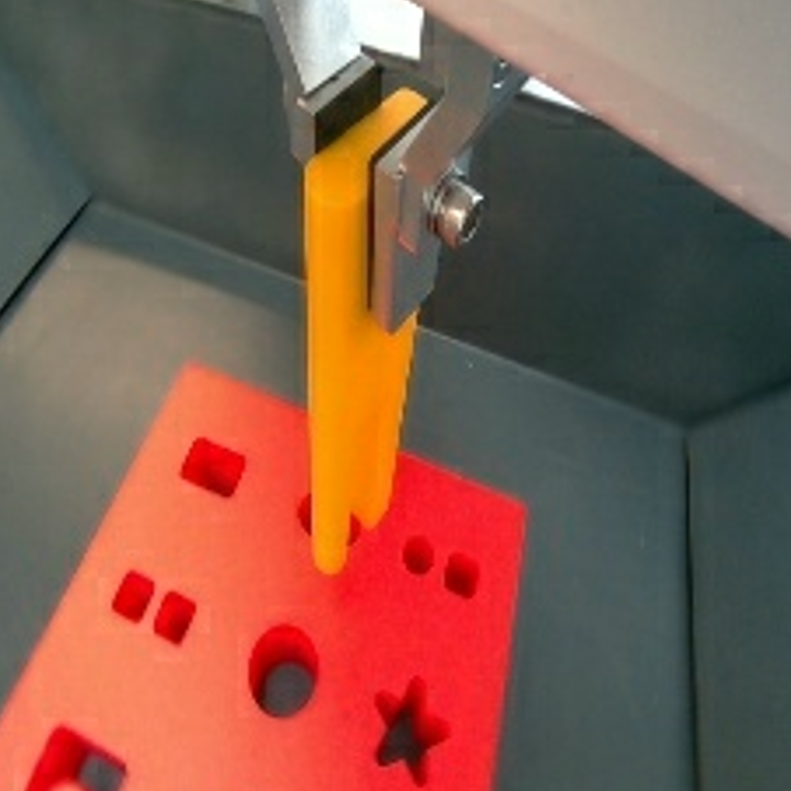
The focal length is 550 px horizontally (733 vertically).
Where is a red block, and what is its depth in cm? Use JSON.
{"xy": [148, 701], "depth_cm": 26.7}
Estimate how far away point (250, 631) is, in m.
0.285
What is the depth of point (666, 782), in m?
0.305
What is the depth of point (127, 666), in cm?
27.4
